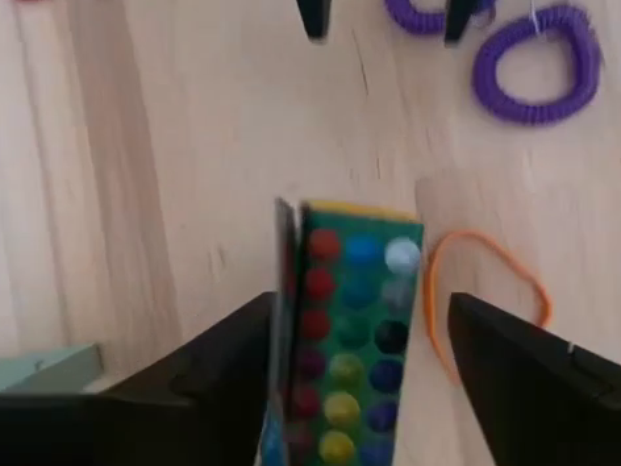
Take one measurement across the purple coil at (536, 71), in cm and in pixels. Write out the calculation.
Physical span: about 5.3 cm
Endpoints: (476, 97), (597, 45)
Apparent span = sqrt((597 - 476)^2 + (97 - 45)^2) = 132 px
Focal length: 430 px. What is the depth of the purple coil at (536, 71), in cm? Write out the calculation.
Distance = focal length * physical span / apparent span = 430 * 5.3 / 132 = 17.3 cm
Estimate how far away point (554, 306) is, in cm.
18.0
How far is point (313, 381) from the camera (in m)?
0.085
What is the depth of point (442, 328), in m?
0.182
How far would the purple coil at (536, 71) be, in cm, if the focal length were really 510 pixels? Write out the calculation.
Distance = focal length * physical span / apparent span = 510 * 5.3 / 132 = 20.5 cm
